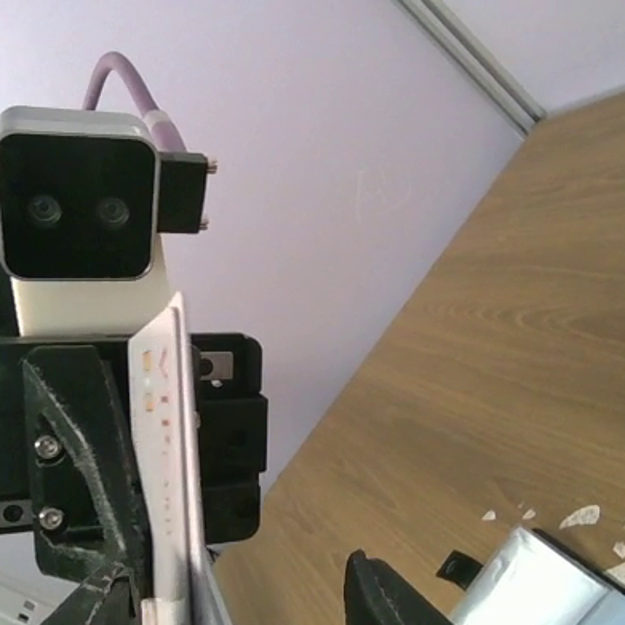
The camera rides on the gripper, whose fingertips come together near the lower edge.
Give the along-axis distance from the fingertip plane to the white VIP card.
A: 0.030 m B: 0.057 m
A: 0.030 m
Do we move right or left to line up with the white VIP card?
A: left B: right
A: left
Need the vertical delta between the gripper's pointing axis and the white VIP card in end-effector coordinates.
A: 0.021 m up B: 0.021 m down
A: 0.021 m up
